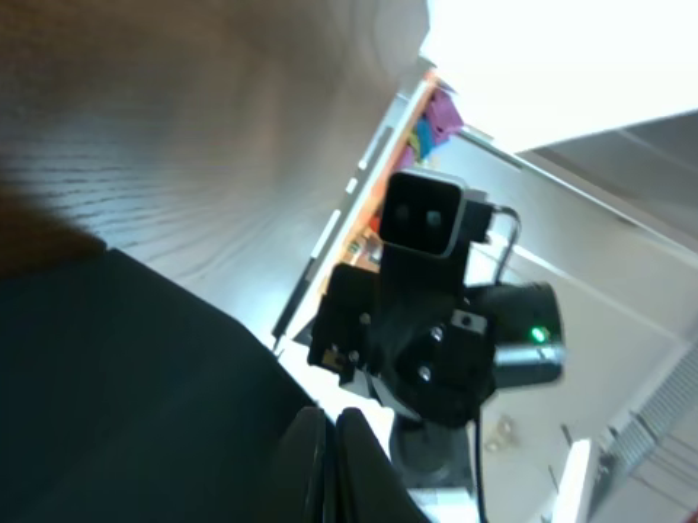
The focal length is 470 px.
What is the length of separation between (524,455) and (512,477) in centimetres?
13.7

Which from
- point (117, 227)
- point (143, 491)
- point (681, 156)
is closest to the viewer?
point (143, 491)

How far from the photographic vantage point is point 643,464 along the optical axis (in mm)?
2284

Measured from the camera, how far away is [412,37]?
0.743 m

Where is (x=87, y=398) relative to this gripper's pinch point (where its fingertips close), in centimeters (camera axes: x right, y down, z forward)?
(-8.0, 1.1, 5.4)

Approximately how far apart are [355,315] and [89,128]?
158mm

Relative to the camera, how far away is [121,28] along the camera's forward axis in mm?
182

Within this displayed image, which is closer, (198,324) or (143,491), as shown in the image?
(143,491)

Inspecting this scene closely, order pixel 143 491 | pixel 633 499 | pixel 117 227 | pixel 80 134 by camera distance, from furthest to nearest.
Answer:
pixel 633 499 → pixel 117 227 → pixel 80 134 → pixel 143 491

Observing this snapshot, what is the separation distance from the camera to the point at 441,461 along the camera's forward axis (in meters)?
0.329

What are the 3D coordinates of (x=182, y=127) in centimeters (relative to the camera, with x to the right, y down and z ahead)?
(-9.4, -7.6, 26.3)

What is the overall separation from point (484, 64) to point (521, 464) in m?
2.334

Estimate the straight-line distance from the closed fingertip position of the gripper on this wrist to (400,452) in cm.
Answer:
25.5

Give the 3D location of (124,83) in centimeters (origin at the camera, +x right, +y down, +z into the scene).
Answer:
(-9.8, -7.7, 20.0)

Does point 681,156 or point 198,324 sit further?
point 681,156

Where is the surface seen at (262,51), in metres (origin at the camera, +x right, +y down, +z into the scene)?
(-0.057, -0.137, 0.304)

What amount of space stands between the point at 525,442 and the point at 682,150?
5.742 feet

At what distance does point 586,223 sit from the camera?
2314mm

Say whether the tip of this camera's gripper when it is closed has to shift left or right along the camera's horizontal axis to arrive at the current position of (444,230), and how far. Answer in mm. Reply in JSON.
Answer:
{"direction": "right", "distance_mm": 56}

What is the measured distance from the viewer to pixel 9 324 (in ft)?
0.534

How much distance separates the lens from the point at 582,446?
246.1cm

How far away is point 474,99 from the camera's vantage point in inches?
37.82

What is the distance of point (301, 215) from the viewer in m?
0.699

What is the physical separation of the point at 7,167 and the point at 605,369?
8.950ft

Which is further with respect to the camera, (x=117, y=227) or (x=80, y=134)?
(x=117, y=227)

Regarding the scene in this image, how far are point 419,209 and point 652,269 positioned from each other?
2.518m

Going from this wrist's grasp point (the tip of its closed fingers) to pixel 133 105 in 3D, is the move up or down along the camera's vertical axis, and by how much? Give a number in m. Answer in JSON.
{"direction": "up", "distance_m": 0.106}
